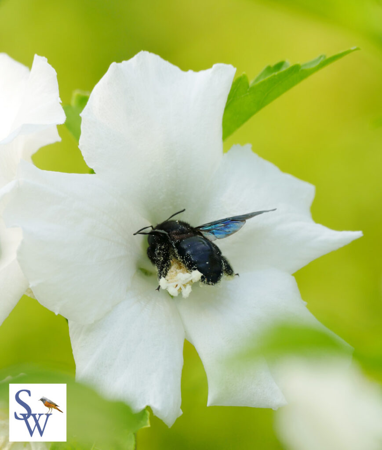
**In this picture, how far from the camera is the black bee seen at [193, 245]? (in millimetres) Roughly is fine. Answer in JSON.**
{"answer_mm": 209}

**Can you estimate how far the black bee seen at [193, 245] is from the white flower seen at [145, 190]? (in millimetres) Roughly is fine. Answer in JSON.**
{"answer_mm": 27}

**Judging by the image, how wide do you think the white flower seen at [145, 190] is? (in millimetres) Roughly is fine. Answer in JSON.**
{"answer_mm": 96}

